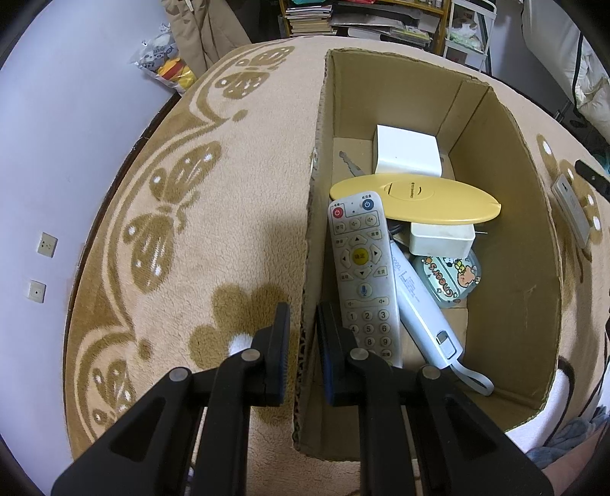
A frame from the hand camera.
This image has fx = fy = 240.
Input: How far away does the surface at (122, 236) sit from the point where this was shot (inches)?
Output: 9.6 inches
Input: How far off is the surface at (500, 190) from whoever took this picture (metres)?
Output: 0.131 metres
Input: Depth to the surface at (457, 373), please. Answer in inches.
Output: 5.2 inches
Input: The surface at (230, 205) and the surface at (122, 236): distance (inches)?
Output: 6.7 inches
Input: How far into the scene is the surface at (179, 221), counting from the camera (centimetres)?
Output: 23.0 centimetres
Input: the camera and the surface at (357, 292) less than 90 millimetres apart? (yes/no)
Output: no
